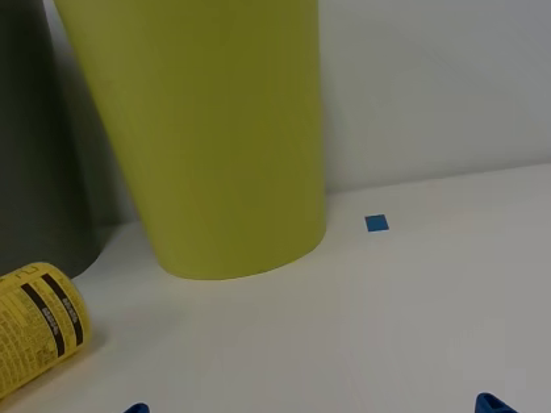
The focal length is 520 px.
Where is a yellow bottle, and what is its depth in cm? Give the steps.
Pixel: (40, 317)
Opposite edges: (45, 263), (45, 370)
Apparent size = 370 − 263 = 107 px
Real size ≈ 6.6 cm
Depth = focal length × real size ÷ apparent size = 520 × 6.6 ÷ 107 = 32.1 cm
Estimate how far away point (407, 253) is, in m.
0.418
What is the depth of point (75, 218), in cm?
46.2
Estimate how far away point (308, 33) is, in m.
0.373
